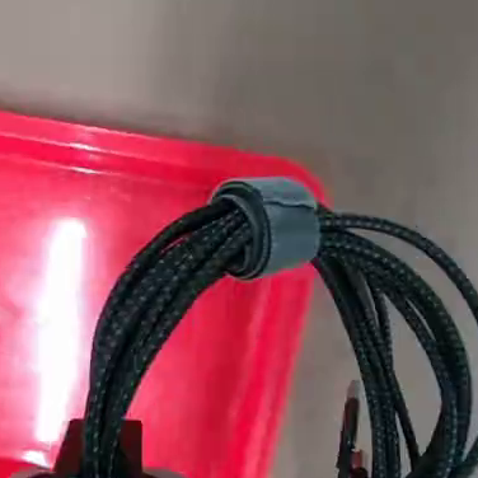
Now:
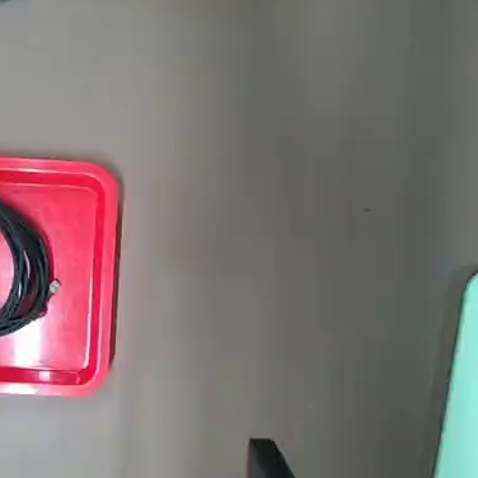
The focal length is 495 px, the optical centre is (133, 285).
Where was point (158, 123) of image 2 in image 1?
[424, 93]
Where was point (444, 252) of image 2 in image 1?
out of view
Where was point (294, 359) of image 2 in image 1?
out of view
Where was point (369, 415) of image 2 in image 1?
out of view
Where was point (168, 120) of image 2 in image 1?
[445, 88]
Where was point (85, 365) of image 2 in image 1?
out of view
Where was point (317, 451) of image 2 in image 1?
out of view
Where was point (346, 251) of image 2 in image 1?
out of view
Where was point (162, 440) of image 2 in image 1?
out of view
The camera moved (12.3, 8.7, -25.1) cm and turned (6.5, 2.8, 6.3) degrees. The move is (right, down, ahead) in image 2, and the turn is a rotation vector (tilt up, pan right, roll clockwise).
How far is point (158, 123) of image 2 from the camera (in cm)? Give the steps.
In image 1: (424, 93)
Lens distortion: small
Corrected for the turn = (424, 93) rotated by (-6.5, -2.8, -6.3) degrees = (364, 132)
Parallax in x = 364 - 158 = 206 px
Pixels from centre = 364 - 133 = 231 px
Depth = (focal length * move right - pixels from centre * move ahead) / parallax = (495 * 12.3 - 231 * (-25.1)) / 206 = (6088.5 - (-5798.1)) / 206 = 11886.6 / 206 = 57.7 cm
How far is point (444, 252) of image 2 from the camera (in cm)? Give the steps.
In image 1: out of view, so can't triangulate
Depth ~ 59.1 cm
